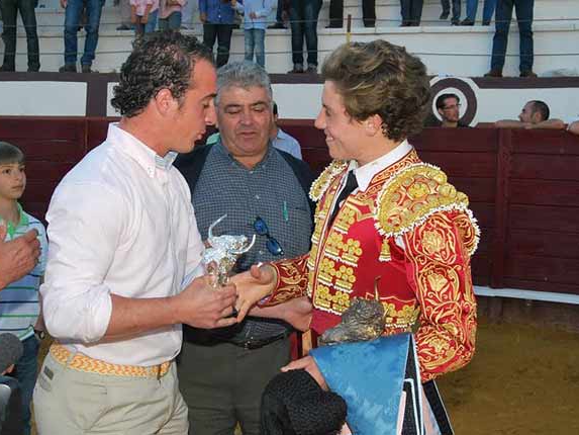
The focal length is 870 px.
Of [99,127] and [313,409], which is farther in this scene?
[99,127]

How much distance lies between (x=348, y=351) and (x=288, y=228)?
47.3 inches

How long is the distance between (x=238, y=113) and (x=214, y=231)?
47 centimetres

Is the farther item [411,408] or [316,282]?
[316,282]

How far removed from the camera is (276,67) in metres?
9.55

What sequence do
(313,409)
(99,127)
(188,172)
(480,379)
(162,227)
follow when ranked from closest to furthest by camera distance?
(313,409) → (162,227) → (188,172) → (480,379) → (99,127)

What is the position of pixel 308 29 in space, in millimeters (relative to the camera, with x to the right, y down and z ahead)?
(202, -1971, 9129)

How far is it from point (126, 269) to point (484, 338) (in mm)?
4858

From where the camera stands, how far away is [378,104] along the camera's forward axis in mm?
2105

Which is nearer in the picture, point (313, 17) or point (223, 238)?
point (223, 238)

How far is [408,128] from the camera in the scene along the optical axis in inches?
85.6

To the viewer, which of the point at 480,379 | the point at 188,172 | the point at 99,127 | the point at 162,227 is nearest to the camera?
the point at 162,227

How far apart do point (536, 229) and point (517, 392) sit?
194 centimetres

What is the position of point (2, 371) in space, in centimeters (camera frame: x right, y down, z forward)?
(-48, 26, 143)

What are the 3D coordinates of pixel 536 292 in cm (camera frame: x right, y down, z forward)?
(195, 60, 689)

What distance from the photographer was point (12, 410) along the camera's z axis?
1.44 meters

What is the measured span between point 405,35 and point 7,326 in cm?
647

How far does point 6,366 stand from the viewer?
1.43 metres

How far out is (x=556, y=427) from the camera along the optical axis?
4740 millimetres

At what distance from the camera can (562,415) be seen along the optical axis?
4937 mm

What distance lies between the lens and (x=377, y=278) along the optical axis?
2.16 m

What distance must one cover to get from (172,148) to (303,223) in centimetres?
101

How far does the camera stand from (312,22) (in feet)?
29.9
